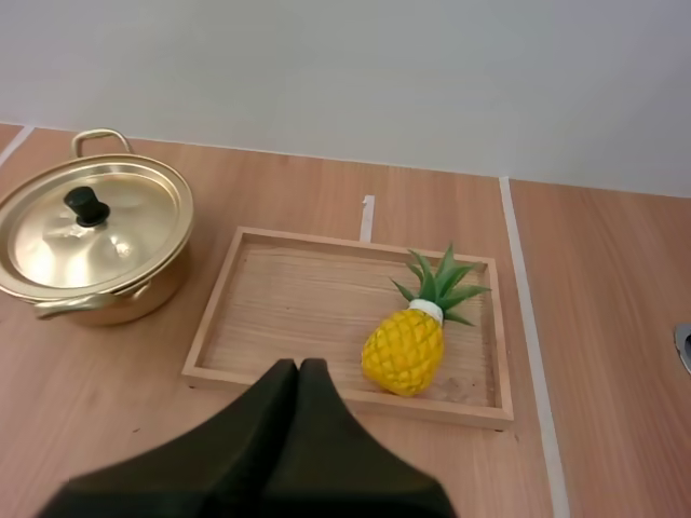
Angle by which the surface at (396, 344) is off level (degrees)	15
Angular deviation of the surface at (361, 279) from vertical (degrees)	89
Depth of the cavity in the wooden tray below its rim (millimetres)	16
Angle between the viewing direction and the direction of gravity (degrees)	37
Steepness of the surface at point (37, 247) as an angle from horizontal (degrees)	9
